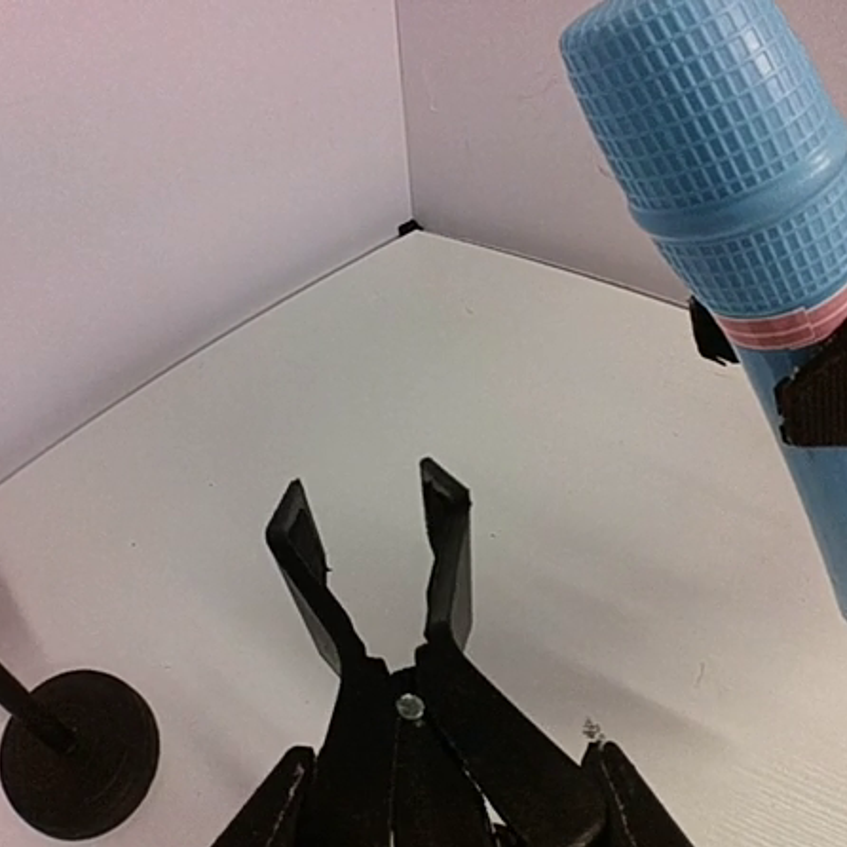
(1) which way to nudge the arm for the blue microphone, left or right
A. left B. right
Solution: B
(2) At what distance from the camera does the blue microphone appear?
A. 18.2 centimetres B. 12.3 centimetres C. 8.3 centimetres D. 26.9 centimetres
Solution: C
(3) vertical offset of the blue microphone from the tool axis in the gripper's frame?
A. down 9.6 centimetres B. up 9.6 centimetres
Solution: B
